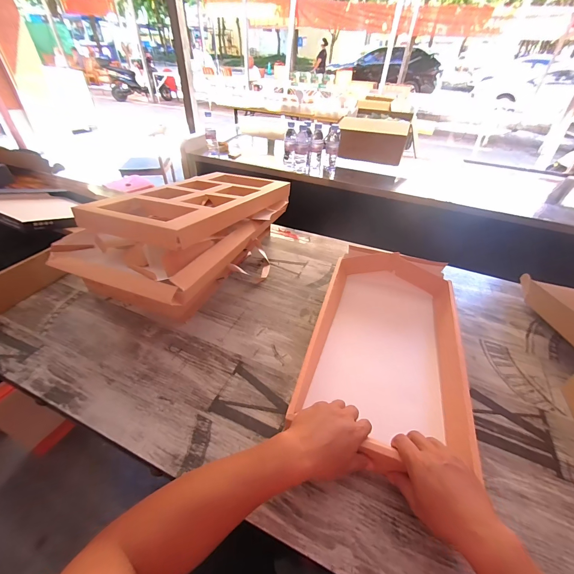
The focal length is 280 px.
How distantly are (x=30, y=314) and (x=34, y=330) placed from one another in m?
0.074

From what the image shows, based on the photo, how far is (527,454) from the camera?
0.457 metres

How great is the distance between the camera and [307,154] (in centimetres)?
125.0

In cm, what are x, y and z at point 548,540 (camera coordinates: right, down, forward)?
(35.4, 34.4, 37.4)

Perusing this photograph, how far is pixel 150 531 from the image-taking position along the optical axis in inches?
10.78

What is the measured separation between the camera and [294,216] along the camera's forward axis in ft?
4.405

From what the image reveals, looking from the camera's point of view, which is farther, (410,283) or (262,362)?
(410,283)

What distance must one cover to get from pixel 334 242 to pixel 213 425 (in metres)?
0.693

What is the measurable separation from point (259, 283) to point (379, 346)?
351mm

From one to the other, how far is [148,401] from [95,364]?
0.500ft

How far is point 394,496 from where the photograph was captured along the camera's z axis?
40.7 cm

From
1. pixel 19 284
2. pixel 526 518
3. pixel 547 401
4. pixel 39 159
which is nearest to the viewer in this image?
pixel 526 518

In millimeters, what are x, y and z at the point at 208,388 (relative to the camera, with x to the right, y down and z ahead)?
(-149, 191, 521)

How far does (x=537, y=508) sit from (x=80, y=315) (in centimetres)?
93.3

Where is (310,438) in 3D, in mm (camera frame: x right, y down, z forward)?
(30, 194, 353)

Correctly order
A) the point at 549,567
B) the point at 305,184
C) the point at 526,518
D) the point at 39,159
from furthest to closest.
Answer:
the point at 39,159 > the point at 305,184 > the point at 526,518 > the point at 549,567

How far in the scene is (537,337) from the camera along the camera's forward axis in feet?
2.147

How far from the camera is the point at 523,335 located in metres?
0.661

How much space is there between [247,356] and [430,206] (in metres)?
0.973

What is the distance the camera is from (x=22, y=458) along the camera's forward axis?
1.028m

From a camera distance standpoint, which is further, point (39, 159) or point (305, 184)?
point (39, 159)

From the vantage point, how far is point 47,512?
3.224 feet

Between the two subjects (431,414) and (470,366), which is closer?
(431,414)
